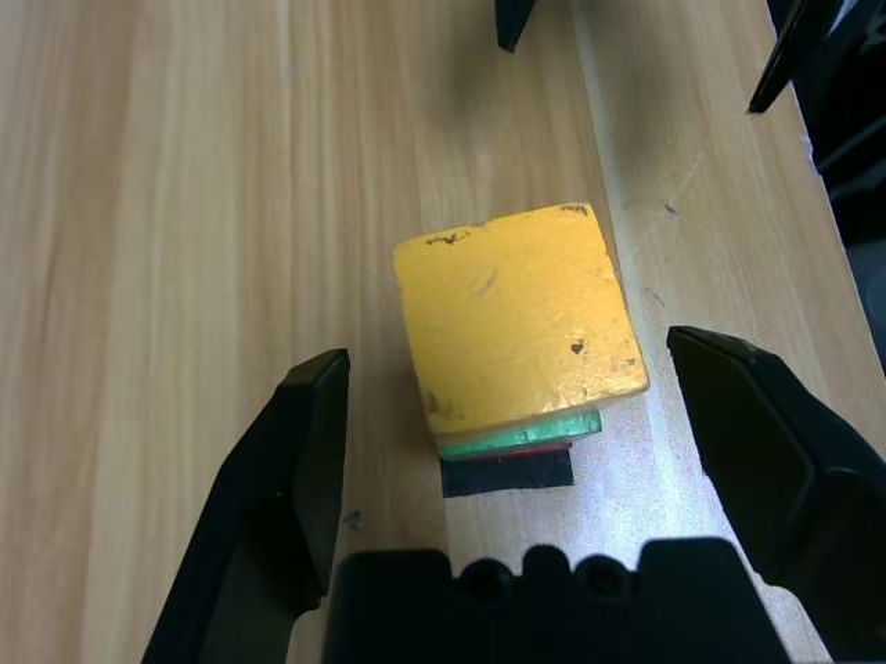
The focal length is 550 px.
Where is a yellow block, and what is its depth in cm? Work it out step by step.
Pixel: (521, 332)
Endpoints: (410, 342), (621, 296)
Apparent size = √((621 - 410)² + (342 - 296)²) = 216 px
True size ≈ 4.8 cm
Depth = focal length × true size / apparent size = 550 × 4.8 / 216 = 12.2 cm
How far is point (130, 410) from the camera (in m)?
0.223
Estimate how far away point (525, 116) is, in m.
0.249
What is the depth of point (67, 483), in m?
0.217
